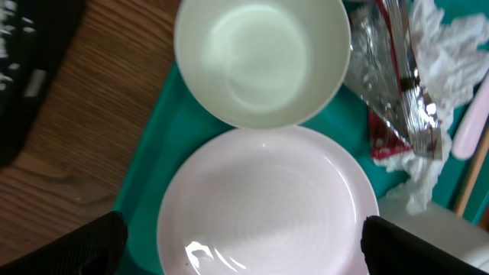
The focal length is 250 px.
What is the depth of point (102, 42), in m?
0.206
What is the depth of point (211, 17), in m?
0.186
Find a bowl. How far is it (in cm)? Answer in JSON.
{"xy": [262, 49], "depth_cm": 20.4}
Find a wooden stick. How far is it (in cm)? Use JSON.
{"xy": [476, 160], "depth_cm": 22.9}
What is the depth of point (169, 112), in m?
0.206
